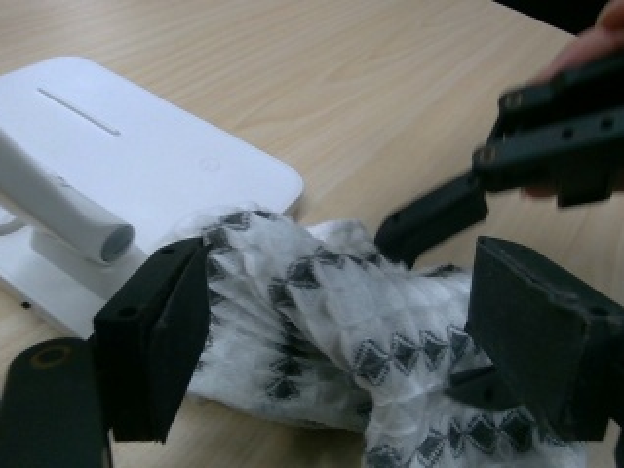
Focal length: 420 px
Q: depth of the spot at column 180, row 112
(in m) No need to be exact. Tell me briefly.
A: The depth is 0.23 metres.
Q: depth of the spot at column 28, row 86
(in m) No need to be exact. Tell me briefly.
A: The depth is 0.22 metres.
Q: depth of the spot at column 156, row 77
(in m) No need to be exact. Tell me briefly.
A: The depth is 0.27 metres.
Q: depth of the spot at column 184, row 295
(in m) No need to be exact. Tell me briefly.
A: The depth is 0.08 metres.
Q: depth of the spot at column 279, row 346
(in m) No need to be exact. Tell me briefly.
A: The depth is 0.13 metres.
Q: depth of the spot at column 488, row 429
(in m) No need to be exact. Tell me briefly.
A: The depth is 0.12 metres.
Q: What is the depth value of the spot at column 593, row 262? (in m) No need to be exact. Tell me briefly.
A: The spot at column 593, row 262 sits about 0.23 metres away.
